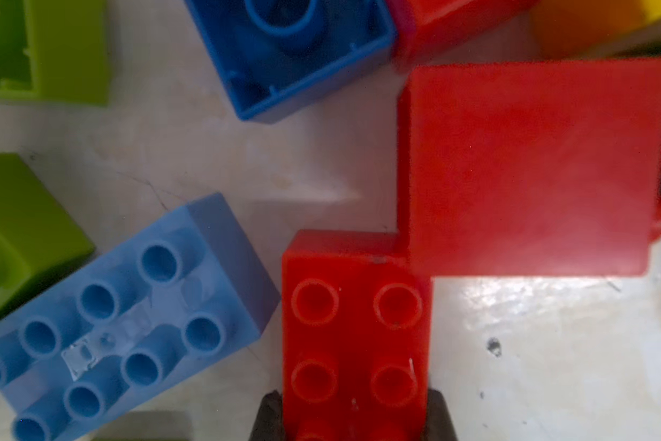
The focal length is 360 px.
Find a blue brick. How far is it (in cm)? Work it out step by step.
Location: (173, 301)
Edge pixels: (4, 397), (254, 252)
Size in the image = √((254 - 4)² + (397 - 252)²) = 289 px
Actual size ≈ 6.6 cm
Depth = focal length × actual size / size in the image = 360 × 6.6 / 289 = 8.2 cm
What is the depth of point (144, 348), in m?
0.075
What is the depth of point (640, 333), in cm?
9.2
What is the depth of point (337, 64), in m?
0.061
